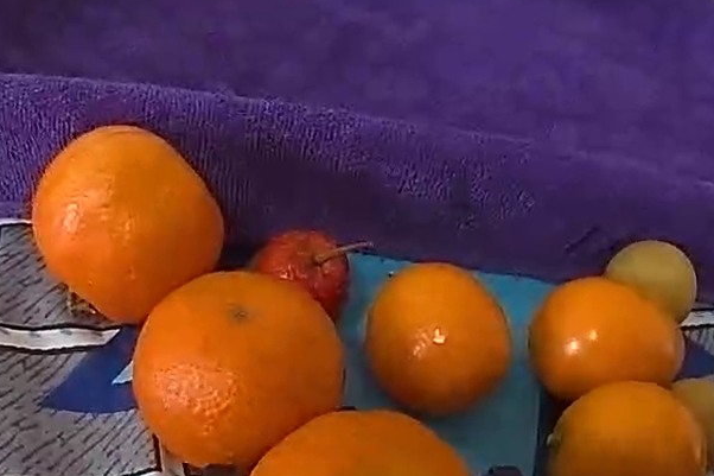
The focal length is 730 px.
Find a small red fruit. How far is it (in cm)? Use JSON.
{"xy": [310, 260], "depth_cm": 15.9}
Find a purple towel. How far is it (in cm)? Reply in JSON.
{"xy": [402, 77], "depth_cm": 24.9}
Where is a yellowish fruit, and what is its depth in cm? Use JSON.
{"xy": [658, 271], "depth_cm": 18.1}
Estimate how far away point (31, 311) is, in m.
0.152
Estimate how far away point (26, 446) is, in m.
0.130
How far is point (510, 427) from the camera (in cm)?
16.2
